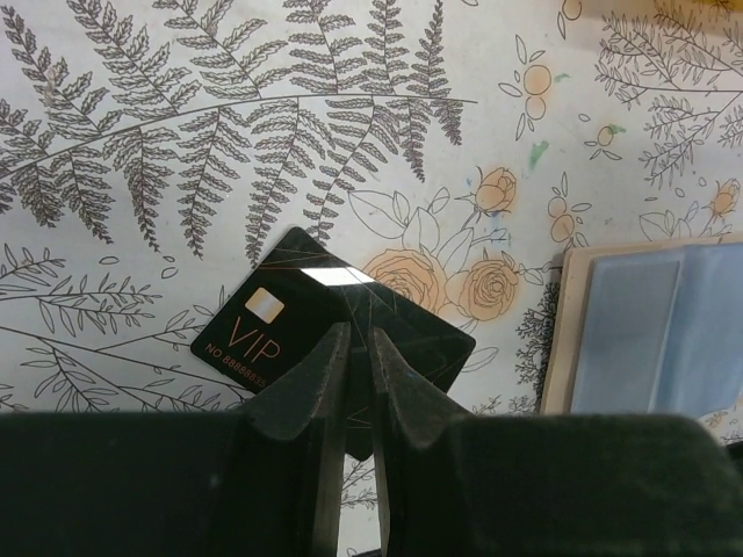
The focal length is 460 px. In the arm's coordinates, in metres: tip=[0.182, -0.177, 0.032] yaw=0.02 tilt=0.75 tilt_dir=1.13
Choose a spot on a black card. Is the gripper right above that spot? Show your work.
Black card: pixel (303, 289)
Where the gripper would land: (340, 323)
Offset right in the picture ≈ -0.014 m
Offset up in the picture ≈ 0.013 m
Picture right, in the arm's axes = (cos(yaw), sin(yaw)) = (cos(0.02), sin(0.02)) = (1.000, 0.020)
Picture up, in the arm's axes = (-sin(yaw), cos(yaw)) = (-0.020, 1.000)
Move = offset right · picture right + offset up · picture up = -0.014 · (1.000, 0.020) + 0.013 · (-0.020, 1.000) = (-0.014, 0.013) m
New position = tip + move = (0.182, -0.177) + (-0.014, 0.013) = (0.168, -0.164) m
Distance to move = √((-0.014)² + 0.013²) = 0.019 m
Lined up (within 0.02 m)? 0.019 < 0.02, so yes
